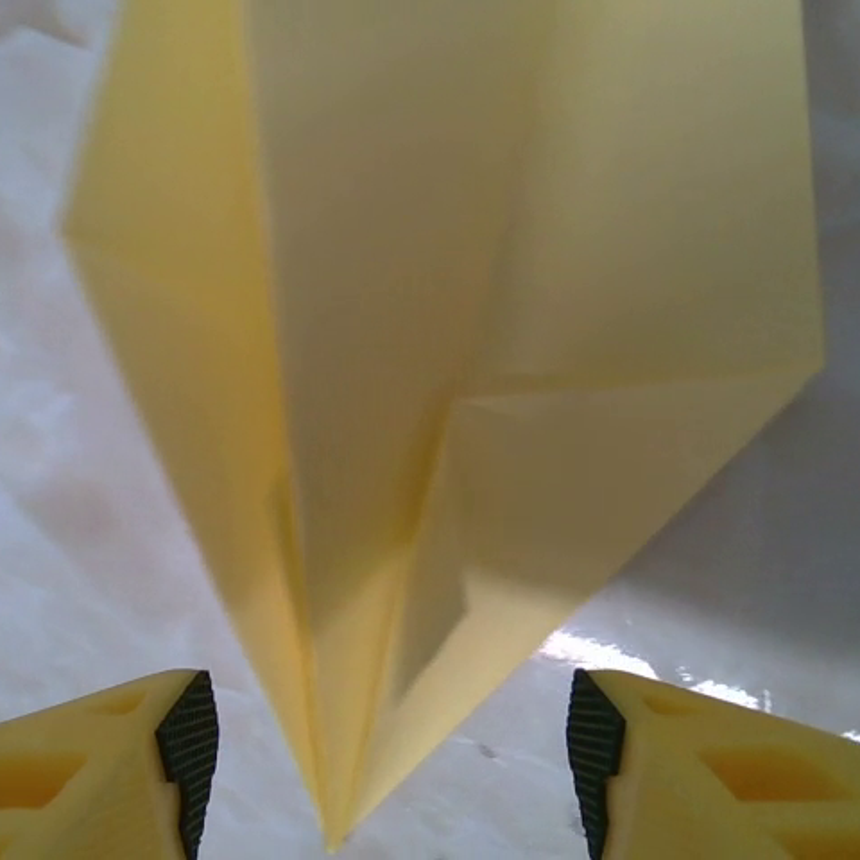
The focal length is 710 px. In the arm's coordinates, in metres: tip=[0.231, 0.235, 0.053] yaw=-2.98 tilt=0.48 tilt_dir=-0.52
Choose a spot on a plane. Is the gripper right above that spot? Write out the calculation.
Plane: at (497, 305)
Going straight down, the gripper lands at: (467, 606)
Gap right in the picture ~ 0.004 m
Gap up in the picture ~ 0.053 m
Picture right, in the arm's axes = (cos(yaw), sin(yaw)) = (cos(-2.98), sin(-2.98)) = (-0.987, -0.161)
Picture up, in the arm's axes = (-sin(yaw), cos(yaw)) = (0.161, -0.987)
Move = gap right * picture right + gap up * picture up = 0.004 * (-0.987, -0.161) + 0.053 * (0.161, -0.987) = (0.005, -0.053) m
Goal = tip + move = (0.231, 0.235) + (0.005, -0.053) = (0.236, 0.182) m
Distance to move = sqrt(0.005**2 + (-0.053)**2) = 0.053 m
Lined up (within 0.02 m)? 0.053 >= 0.02, so no
